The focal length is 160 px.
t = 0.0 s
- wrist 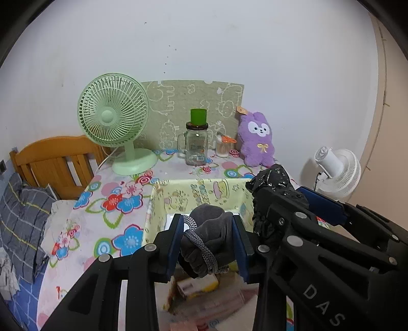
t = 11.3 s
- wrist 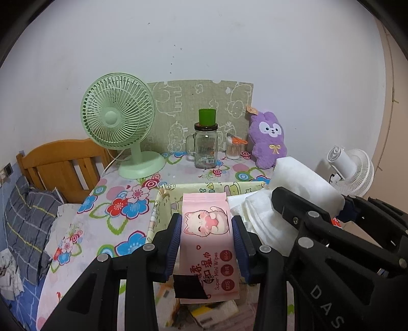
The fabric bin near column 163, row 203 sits 0.256 m from the camera.
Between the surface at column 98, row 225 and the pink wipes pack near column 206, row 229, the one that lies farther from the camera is the surface at column 98, row 225.
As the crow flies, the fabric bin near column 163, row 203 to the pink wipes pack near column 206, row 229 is 0.160 m.
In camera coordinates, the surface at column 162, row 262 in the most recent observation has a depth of 0.069 m.
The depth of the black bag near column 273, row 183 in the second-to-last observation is 0.122 m.
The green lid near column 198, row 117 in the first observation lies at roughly 0.454 m from the camera.
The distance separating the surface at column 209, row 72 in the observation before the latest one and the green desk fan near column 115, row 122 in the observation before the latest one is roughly 0.380 m.
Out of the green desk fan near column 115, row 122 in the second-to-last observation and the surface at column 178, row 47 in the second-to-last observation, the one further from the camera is the surface at column 178, row 47 in the second-to-last observation.
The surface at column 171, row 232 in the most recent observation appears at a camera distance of 0.092 m.
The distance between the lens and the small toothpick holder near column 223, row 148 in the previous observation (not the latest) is 0.579 m.
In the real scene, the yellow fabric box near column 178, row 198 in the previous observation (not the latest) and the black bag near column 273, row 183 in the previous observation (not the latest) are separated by 0.221 m, point to point.
